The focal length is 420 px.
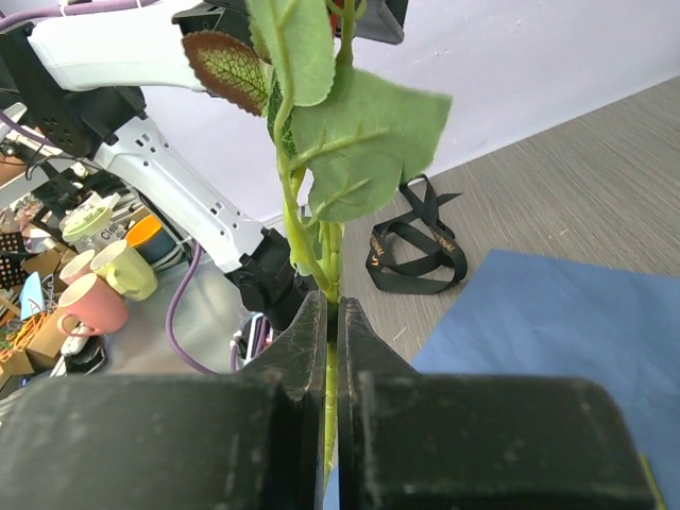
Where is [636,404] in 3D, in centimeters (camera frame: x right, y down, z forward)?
(25.1, 12.7, 34.9)

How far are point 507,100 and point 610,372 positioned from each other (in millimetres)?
507

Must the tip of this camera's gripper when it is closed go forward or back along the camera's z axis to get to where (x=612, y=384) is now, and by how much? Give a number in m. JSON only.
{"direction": "forward", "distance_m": 0.218}

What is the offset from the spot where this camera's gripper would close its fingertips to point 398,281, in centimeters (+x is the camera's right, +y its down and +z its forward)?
(8.1, 1.8, 41.6)

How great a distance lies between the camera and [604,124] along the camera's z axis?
63.5 centimetres

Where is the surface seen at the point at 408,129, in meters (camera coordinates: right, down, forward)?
(0.016, -0.030, 0.099)

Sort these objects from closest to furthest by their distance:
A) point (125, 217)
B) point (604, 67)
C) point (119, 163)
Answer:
point (119, 163) → point (604, 67) → point (125, 217)

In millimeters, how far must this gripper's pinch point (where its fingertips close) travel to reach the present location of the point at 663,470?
329

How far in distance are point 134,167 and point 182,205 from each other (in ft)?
0.203

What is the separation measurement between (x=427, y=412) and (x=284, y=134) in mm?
85

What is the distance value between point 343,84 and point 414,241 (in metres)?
0.531

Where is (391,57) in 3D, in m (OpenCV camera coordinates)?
(0.080, -0.317, 0.668)

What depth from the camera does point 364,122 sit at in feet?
0.324

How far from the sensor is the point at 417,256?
0.596 meters

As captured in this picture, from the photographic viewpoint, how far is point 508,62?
678 millimetres

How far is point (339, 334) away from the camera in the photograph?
104 millimetres

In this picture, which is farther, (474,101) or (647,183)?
(474,101)

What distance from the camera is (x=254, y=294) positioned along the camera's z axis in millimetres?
513

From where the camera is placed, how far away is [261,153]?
775mm

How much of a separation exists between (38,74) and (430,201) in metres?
0.523

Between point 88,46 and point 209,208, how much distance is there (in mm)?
190

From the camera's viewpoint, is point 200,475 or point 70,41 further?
point 70,41

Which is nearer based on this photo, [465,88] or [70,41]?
[70,41]

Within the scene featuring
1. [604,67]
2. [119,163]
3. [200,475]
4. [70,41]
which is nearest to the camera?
[200,475]

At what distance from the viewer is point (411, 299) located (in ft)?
1.794

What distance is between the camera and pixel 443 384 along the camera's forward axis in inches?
1.34

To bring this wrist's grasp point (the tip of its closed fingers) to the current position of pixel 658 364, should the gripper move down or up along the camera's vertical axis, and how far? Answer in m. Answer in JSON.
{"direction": "down", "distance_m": 0.079}
